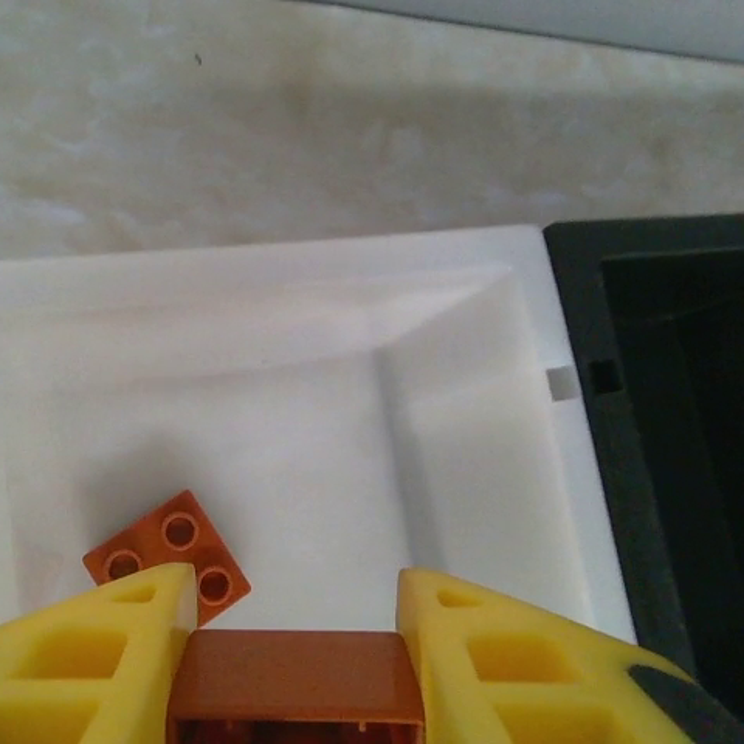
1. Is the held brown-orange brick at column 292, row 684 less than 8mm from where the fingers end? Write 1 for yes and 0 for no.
0
